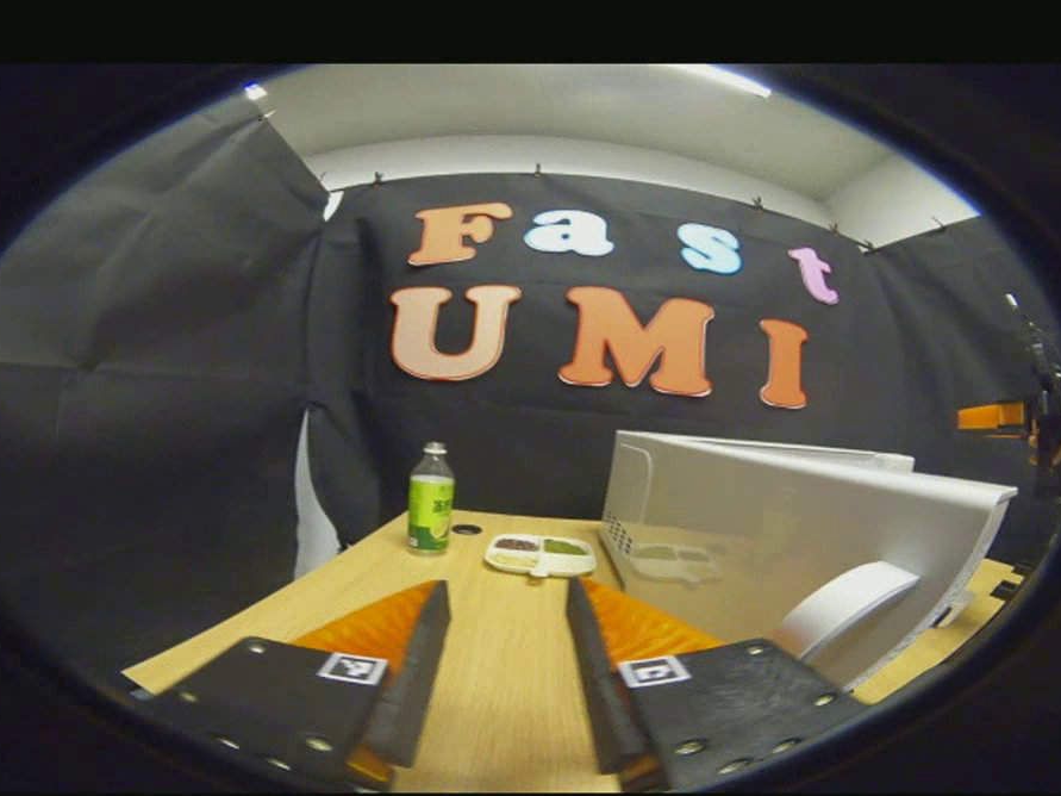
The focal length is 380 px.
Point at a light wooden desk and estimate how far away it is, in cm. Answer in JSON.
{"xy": [497, 667], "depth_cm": 27.5}
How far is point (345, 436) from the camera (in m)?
1.033
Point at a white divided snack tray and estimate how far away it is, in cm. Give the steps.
Pixel: (541, 553)
Endpoints: (485, 551), (596, 562)
Apparent span = √((596 - 485)² + (562 - 551)²) = 112 px
Actual span ≈ 17.4 cm
Distance from the camera = focal length × actual span / apparent span = 380 × 17.4 / 112 = 59.0 cm
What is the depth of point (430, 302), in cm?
92.5
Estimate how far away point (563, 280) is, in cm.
87.0
